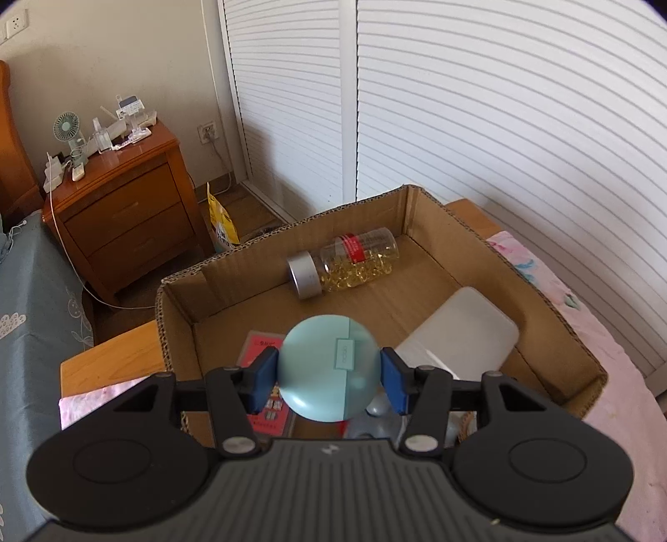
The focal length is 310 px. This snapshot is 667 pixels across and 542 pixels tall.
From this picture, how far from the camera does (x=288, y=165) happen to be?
3.446 feet

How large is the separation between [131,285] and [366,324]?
1.073 m

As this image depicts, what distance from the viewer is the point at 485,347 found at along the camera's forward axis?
188 mm

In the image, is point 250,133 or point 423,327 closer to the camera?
point 423,327

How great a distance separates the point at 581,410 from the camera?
0.471 feet

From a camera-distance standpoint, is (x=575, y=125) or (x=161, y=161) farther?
(x=161, y=161)

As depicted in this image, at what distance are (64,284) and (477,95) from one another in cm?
104.7

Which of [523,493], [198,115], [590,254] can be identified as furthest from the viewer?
[198,115]

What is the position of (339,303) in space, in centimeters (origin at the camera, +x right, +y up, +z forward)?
(0.8, -2.1, 27.7)

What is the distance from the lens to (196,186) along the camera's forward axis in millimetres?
1311

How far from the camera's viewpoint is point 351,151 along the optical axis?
2.224 feet

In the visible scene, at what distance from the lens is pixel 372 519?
0.130ft

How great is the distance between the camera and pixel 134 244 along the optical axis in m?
0.876

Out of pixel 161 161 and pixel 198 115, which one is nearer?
pixel 161 161

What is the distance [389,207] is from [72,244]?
935mm

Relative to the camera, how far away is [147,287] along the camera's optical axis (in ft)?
3.293

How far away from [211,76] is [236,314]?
1.222 metres

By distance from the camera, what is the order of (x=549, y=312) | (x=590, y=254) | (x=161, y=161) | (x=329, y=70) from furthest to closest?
1. (x=161, y=161)
2. (x=329, y=70)
3. (x=590, y=254)
4. (x=549, y=312)

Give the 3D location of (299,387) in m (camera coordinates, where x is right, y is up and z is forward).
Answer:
(-0.013, -0.047, 0.130)

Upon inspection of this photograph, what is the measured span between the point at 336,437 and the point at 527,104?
0.451 meters

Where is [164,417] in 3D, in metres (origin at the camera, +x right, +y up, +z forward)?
(-0.043, -0.035, 0.066)

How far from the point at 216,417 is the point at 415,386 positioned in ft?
0.223

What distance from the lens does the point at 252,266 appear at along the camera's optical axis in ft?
0.854
